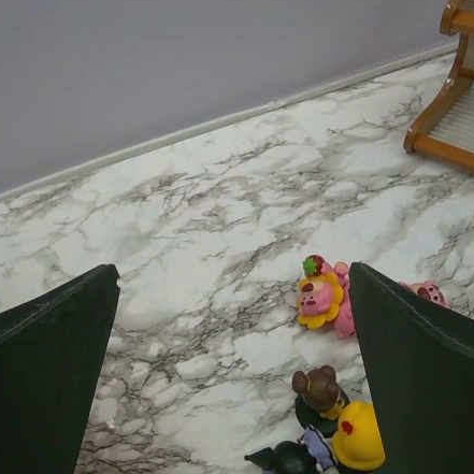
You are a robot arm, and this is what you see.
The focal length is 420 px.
left or right the brown-haired figurine seen at (321,401) = right
the brown-haired figurine seen at (321,401) distance along gripper axis = 0.7 inches
lateral correction for the yellow toy seen at (357,444) = right
